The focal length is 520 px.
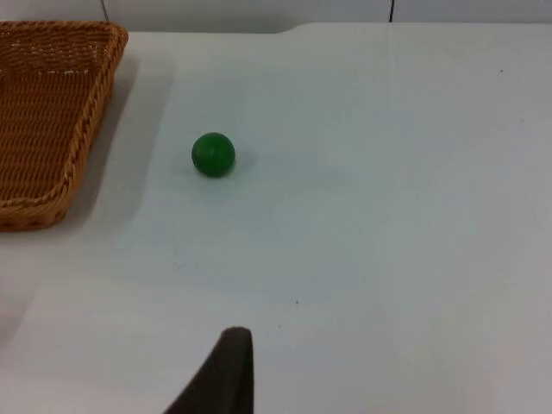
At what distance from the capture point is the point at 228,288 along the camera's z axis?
0.459 m

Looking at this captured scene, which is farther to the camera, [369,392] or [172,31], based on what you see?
[172,31]

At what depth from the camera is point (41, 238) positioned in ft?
1.655

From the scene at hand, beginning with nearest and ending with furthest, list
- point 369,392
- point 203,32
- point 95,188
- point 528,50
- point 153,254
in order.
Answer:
point 369,392, point 153,254, point 95,188, point 528,50, point 203,32

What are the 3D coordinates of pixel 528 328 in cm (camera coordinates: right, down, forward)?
(20.2, 8.5, 42.3)

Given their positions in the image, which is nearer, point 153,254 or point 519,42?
point 153,254

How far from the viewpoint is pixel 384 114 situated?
60.3cm

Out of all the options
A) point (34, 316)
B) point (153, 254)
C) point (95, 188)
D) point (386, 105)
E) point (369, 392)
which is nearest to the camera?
point (369, 392)

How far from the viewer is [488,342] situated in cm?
41.6

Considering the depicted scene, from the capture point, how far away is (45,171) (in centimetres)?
54.2

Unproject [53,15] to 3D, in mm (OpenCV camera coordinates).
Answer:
(-316, -297, 759)

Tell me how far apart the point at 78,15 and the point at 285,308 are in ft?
1.851

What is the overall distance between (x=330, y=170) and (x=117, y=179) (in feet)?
0.731

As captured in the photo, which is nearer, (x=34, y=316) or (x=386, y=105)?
(x=34, y=316)

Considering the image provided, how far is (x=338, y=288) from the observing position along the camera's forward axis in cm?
45.4

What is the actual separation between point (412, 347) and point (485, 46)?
17.65 inches

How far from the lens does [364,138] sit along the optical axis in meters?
0.577

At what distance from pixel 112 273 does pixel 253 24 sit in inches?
17.48

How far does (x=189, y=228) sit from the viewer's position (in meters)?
0.504

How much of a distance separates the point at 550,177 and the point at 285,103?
0.965ft

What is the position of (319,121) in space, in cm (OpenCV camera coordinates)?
(5.1, -11.5, 59.9)

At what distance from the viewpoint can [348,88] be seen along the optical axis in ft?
2.087

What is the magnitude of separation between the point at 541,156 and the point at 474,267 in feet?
0.557
